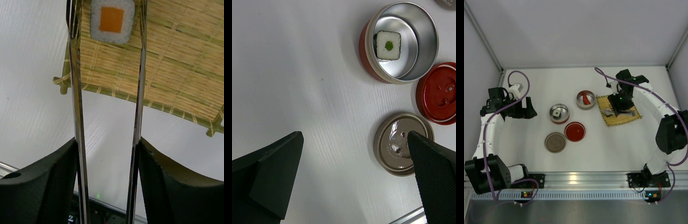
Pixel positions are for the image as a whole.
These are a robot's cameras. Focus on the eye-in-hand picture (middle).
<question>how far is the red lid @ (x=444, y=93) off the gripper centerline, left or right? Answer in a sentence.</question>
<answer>Relative to the jaws, the side-to-side position of the red lid @ (x=444, y=93) is 6.8 inches to the right.</answer>
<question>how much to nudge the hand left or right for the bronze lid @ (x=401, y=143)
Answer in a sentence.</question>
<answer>The lateral shift required before the jaws line up with the bronze lid @ (x=401, y=143) is 3.4 inches to the right.</answer>
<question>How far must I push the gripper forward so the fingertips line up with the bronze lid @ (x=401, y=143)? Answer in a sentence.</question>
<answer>The fingertips would come level with the bronze lid @ (x=401, y=143) after a forward move of 3.5 inches.</answer>
